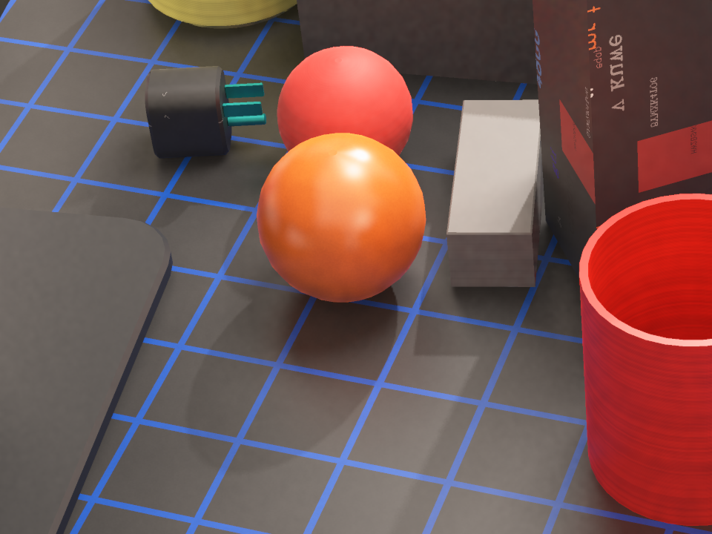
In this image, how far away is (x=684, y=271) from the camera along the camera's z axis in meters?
0.922

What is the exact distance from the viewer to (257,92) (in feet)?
3.532

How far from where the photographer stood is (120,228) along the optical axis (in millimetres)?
1040

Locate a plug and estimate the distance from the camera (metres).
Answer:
(197, 110), 1.061 metres

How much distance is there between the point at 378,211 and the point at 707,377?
0.552 feet

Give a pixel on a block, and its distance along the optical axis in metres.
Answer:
(496, 195), 1.003 metres

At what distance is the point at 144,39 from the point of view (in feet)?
3.777

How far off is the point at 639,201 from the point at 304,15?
0.216m

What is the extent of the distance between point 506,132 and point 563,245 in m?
0.054

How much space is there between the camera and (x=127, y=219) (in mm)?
1044

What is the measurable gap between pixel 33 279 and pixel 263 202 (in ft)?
0.349

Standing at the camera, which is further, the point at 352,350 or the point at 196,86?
the point at 196,86

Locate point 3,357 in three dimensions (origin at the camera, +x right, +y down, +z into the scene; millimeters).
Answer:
(-138, 35, 989)

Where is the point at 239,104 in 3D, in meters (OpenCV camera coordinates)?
(-0.049, -0.069, 1.066)

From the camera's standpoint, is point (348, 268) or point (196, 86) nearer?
point (348, 268)

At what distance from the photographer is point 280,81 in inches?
44.04

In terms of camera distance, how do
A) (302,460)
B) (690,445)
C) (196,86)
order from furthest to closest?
(196,86) → (302,460) → (690,445)

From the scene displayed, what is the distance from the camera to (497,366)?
3.194 ft

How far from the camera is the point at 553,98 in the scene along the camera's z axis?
38.03 inches
